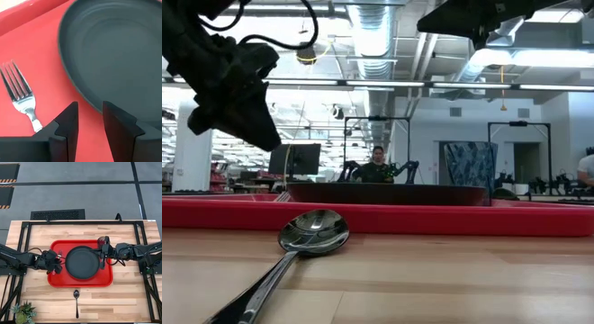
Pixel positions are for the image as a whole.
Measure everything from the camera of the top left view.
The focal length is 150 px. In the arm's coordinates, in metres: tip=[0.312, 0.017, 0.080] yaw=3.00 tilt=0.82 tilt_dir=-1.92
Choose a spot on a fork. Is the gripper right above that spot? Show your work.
Fork: at (17, 87)
Where the gripper would land: (70, 125)
Error right in the picture ≈ -0.071 m
Error up in the picture ≈ 0.045 m
Picture right, in the arm's axes = (cos(yaw), sin(yaw)) = (cos(3.00), sin(3.00)) = (-0.990, 0.141)
Picture up, in the arm's axes = (-sin(yaw), cos(yaw)) = (-0.141, -0.990)
Move = error right × picture right + error up × picture up = -0.071 × (-0.990, 0.141) + 0.045 × (-0.141, -0.990) = (0.064, -0.055) m
Goal = tip + move = (0.312, 0.017) + (0.064, -0.055) = (0.376, -0.038) m
Distance to move = √(0.064² + (-0.055)²) = 0.084 m
Lined up (within 0.02 m)? 0.084 ≥ 0.02, so no
